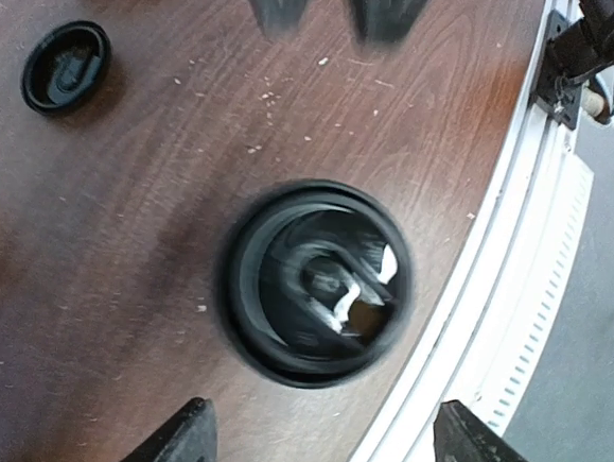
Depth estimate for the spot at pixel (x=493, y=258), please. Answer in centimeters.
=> about 28.1 cm
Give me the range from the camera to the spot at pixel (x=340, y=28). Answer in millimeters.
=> about 295 mm
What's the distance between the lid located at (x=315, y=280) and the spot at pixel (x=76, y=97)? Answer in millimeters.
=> about 246 mm
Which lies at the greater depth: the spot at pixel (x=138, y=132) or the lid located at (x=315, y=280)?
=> the spot at pixel (x=138, y=132)
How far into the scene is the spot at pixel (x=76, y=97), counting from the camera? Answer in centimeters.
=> about 23.2 cm
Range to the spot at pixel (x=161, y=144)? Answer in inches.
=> about 10.1 in
